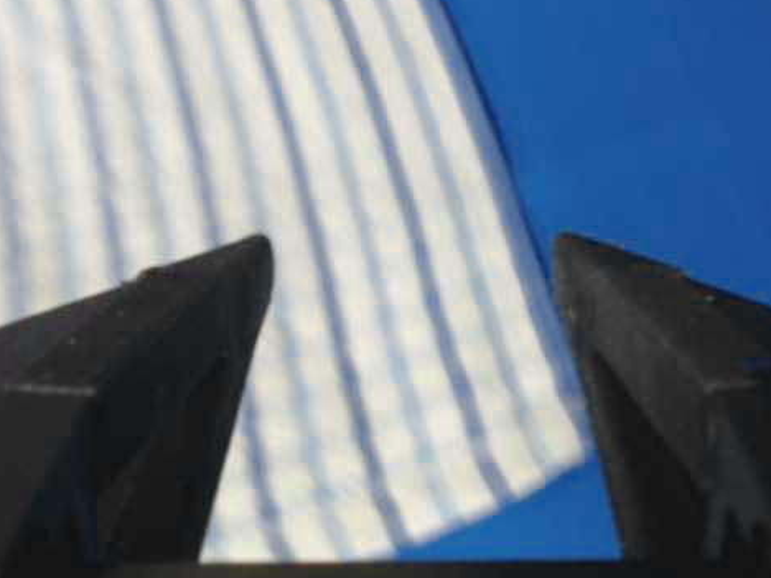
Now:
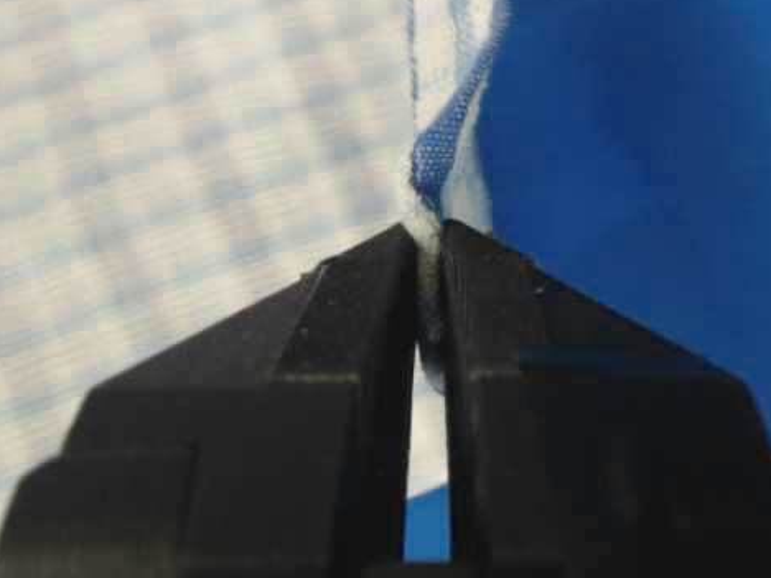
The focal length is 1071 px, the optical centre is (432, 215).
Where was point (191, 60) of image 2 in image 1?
[143, 262]
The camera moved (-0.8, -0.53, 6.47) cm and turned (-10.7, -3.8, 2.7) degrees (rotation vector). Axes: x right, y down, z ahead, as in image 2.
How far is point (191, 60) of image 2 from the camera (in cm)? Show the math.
Same point in image 1: (143, 262)
Lens distortion: small
Corrected for the turn = (143, 262) rotated by (10.7, 3.8, -2.7) degrees = (214, 74)
Shift in x = 214 - 191 = 23 px
Pixels from centre = 214 - 432 = -218 px
Depth = (focal length * move right - pixels from centre * move ahead) / shift = (1071 * (-0.8) - (-218) * 6.47) / 23 = (-856.8 - (-1410.46)) / 23 = 553.66 / 23 = 24.1 cm
